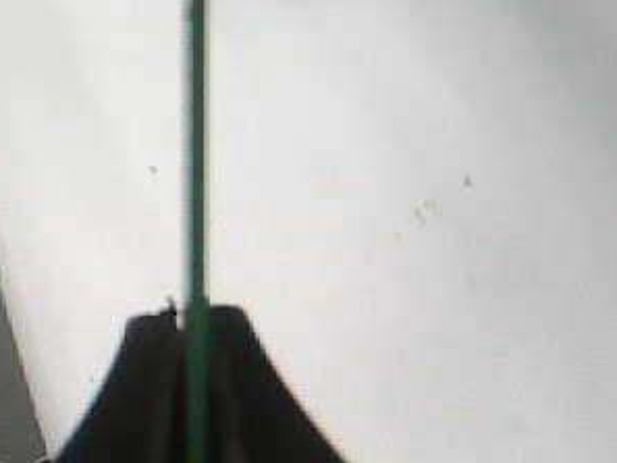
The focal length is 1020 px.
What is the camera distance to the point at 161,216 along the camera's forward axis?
1.028 feet

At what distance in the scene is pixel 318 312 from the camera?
0.29 meters

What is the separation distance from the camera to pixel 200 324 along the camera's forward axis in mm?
109

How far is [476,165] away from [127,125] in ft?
0.36

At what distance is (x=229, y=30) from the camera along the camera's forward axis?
1.100ft

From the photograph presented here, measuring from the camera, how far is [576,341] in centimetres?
27.9

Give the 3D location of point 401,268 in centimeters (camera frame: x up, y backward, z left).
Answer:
(-1.0, -29.4, -2.6)

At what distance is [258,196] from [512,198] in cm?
7.2

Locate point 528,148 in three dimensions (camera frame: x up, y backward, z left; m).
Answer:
(0.024, -0.301, -0.062)

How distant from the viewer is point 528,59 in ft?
1.02

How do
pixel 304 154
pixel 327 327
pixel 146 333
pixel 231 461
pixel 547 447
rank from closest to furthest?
pixel 231 461 < pixel 146 333 < pixel 547 447 < pixel 327 327 < pixel 304 154

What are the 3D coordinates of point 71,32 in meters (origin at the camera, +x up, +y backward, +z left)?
(0.069, -0.347, 0.082)

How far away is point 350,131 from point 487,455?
9.9cm

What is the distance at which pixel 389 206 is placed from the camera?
11.87 inches

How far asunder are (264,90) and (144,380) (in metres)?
0.24

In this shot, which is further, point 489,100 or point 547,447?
point 489,100

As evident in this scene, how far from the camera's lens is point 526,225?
0.29 meters

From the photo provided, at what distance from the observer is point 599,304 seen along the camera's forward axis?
281 millimetres

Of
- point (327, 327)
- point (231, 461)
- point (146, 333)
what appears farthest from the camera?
point (327, 327)

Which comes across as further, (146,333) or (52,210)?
(52,210)

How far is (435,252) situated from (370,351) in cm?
3.3

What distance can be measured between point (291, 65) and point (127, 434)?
9.81 inches

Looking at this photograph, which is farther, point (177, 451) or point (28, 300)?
point (28, 300)
